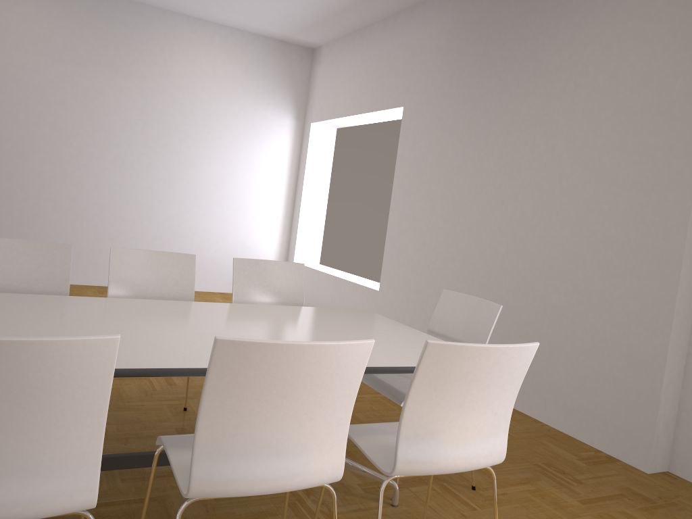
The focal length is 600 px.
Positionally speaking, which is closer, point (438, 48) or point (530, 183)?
point (530, 183)

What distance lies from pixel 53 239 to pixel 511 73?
5494 mm

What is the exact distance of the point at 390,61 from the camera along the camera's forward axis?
652 cm

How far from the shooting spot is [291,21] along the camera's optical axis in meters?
7.25

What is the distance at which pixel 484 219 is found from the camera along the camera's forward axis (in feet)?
16.3

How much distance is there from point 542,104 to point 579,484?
8.79 ft

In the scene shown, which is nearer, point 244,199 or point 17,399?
point 17,399

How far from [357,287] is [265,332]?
13.5ft

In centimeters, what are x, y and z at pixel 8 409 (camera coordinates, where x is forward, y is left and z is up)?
(134, 76, -36)

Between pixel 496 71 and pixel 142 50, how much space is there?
454 centimetres

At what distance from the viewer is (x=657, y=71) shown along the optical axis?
12.1ft

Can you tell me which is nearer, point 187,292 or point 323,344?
point 323,344

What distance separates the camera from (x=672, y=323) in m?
3.46

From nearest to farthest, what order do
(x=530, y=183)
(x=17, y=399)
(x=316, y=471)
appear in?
1. (x=17, y=399)
2. (x=316, y=471)
3. (x=530, y=183)

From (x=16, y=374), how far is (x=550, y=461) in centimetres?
306

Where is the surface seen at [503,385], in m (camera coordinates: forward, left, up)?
(2.04, -0.54, -0.47)

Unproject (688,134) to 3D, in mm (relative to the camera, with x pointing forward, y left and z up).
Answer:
(3470, -1986, 653)

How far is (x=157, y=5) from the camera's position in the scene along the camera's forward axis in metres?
7.30

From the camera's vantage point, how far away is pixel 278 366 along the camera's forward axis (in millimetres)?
1595

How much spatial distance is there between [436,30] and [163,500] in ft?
15.9

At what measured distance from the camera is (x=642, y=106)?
12.3 ft

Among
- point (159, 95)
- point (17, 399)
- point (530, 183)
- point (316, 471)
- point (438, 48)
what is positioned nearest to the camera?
point (17, 399)

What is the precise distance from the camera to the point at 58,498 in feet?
4.72
